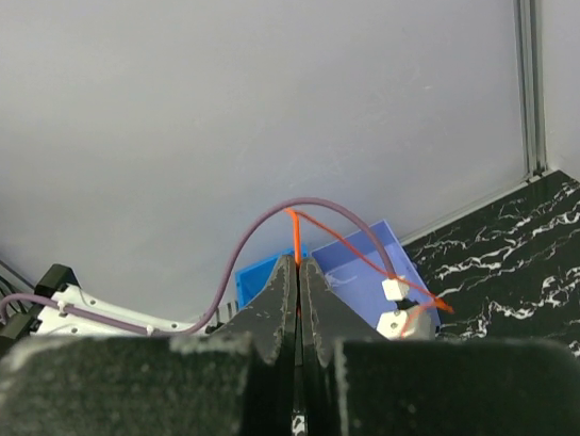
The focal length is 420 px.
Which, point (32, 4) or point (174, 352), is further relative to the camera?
point (32, 4)

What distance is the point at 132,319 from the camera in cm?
45.8

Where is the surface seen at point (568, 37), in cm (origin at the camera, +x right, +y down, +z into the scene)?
(44.6, -28.8, 63.9)

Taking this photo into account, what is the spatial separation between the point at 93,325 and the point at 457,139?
2.327 feet

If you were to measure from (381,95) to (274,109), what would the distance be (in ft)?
0.635

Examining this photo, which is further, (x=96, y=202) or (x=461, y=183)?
(x=461, y=183)

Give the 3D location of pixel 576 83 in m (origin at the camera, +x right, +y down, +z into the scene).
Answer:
(0.482, -0.226, 0.674)

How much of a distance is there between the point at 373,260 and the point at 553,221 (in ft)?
1.141

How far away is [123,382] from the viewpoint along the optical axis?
33mm

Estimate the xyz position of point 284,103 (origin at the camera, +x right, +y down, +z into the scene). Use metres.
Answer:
(-0.009, -0.194, 0.705)

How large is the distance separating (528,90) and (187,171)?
0.653 metres

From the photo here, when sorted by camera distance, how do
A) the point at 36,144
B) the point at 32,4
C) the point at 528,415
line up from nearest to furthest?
the point at 528,415 < the point at 32,4 < the point at 36,144

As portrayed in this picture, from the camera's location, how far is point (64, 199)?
2.385 feet

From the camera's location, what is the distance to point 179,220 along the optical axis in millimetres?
797

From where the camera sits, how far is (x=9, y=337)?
40.9 cm

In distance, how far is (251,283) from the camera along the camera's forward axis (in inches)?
33.29

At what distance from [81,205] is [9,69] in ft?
0.785

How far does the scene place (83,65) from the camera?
61.0 cm

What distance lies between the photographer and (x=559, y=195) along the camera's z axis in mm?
794

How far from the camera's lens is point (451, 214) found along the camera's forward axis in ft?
2.885

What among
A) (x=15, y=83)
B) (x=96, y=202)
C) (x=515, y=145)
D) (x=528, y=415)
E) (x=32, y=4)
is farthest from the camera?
(x=515, y=145)

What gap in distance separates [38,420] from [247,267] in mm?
811

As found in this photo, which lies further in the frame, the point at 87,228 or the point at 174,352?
the point at 87,228
